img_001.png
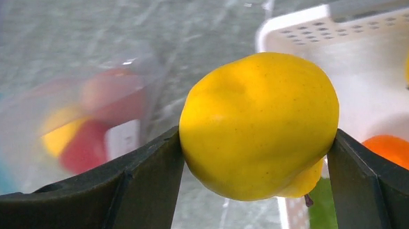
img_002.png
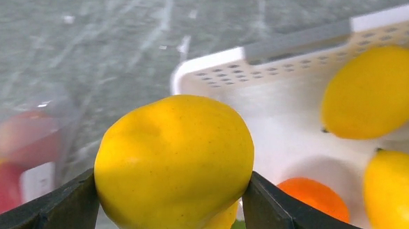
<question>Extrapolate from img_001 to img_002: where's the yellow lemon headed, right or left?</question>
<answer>left</answer>
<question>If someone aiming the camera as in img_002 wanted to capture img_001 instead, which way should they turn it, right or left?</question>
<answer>left</answer>
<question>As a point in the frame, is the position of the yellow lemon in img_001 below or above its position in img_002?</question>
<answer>above</answer>
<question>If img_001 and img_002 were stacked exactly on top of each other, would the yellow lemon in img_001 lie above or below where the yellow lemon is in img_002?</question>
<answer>above</answer>
